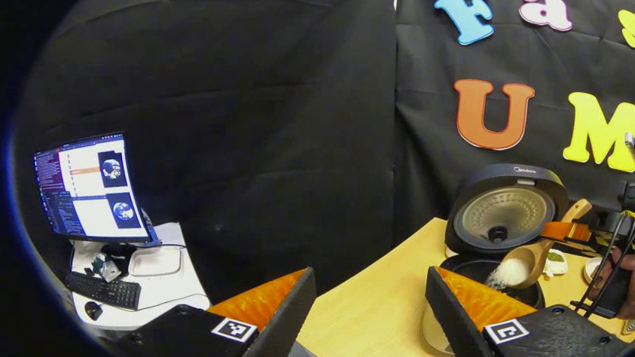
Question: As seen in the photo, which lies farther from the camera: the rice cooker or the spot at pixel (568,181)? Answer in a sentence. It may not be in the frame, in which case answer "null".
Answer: In this photo, of the rice cooker and the spot at pixel (568,181), the more distant one is the spot at pixel (568,181).

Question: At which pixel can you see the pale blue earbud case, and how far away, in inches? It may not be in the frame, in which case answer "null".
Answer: null

